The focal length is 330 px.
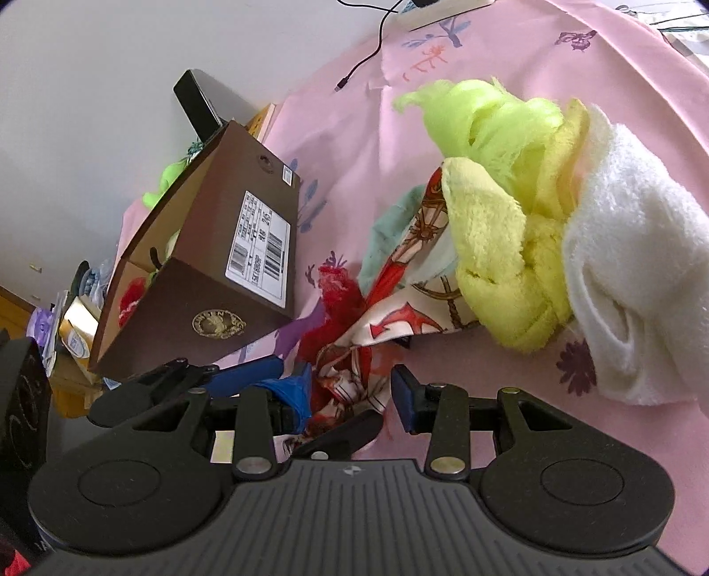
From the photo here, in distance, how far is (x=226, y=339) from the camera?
280 millimetres

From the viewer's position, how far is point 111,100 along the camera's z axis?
547 millimetres

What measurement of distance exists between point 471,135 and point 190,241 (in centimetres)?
19.3

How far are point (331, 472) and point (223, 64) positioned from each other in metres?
0.74

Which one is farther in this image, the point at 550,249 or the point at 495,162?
the point at 495,162

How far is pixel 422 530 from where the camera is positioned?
0.04m

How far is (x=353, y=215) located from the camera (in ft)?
0.90

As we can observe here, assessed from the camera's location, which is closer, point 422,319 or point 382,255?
point 422,319

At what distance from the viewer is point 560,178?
0.421ft

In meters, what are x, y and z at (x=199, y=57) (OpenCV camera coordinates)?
(-0.321, -0.480, 0.505)

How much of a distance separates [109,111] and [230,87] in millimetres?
354

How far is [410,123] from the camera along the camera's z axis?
0.929 ft

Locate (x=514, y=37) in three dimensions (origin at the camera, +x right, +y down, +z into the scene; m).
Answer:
(0.173, -0.270, 0.245)

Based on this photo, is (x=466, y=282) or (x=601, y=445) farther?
(x=466, y=282)

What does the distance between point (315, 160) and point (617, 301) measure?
0.35m

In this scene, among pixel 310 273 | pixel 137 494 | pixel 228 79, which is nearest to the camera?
pixel 137 494

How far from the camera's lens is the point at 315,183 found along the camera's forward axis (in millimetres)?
350

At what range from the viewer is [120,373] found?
30.5 centimetres

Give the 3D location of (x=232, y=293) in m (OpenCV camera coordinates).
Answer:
(-0.089, 0.003, 0.232)

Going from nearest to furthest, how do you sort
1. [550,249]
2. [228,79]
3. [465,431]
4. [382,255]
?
[465,431] < [550,249] < [382,255] < [228,79]

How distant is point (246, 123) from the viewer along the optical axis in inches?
26.21

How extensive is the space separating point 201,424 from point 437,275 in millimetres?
139

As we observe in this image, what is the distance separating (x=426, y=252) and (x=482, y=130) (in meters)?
0.08
